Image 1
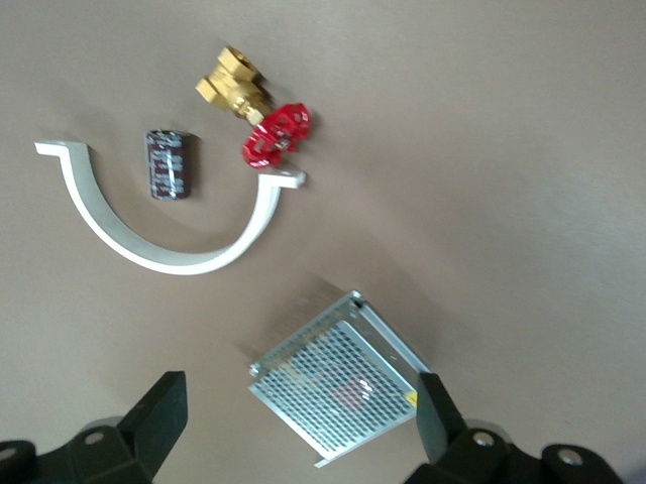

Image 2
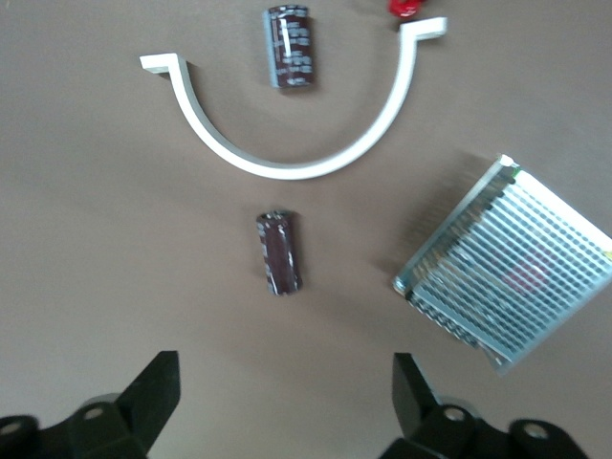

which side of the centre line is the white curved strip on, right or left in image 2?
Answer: right
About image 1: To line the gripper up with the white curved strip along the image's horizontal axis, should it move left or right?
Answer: left
